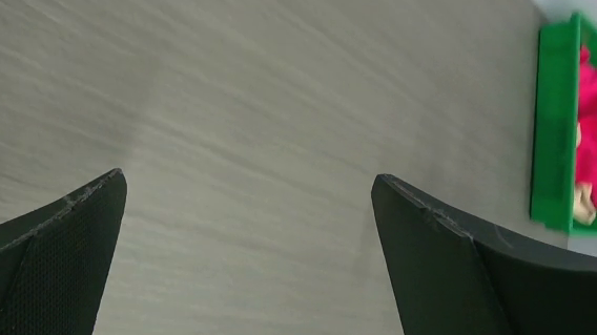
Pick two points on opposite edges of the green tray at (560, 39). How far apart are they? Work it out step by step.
Physical span ~ 34.8 cm
Edge pixels: (563, 22), (563, 231)
Apparent span = 231 - 22 = 209 px
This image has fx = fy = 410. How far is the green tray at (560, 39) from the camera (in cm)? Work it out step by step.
Distance = focal length * physical span / apparent span = 410 * 34.8 / 209 = 68.3 cm
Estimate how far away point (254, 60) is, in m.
0.374
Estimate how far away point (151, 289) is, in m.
0.310
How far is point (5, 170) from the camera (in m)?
0.258
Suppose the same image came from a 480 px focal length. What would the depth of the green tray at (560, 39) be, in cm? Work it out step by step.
Distance = focal length * physical span / apparent span = 480 * 34.8 / 209 = 79.9 cm
